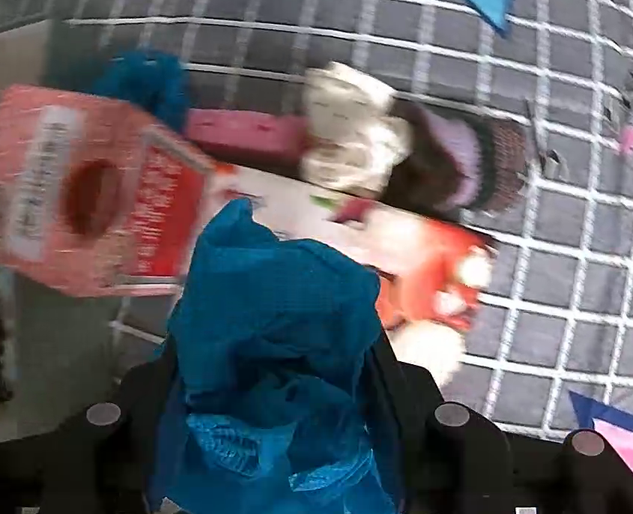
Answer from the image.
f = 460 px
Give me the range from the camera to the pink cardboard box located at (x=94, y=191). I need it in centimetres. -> The camera is 15.5 centimetres from the pink cardboard box located at (x=94, y=191).
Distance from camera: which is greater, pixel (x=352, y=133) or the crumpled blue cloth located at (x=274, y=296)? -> Pixel (x=352, y=133) is farther.
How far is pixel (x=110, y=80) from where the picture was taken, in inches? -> The depth is 9.9 inches.
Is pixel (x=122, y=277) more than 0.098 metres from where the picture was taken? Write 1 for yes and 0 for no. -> 1
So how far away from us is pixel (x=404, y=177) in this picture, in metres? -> Estimated at 0.234 metres.
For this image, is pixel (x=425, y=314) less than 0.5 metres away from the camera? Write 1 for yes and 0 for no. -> 1
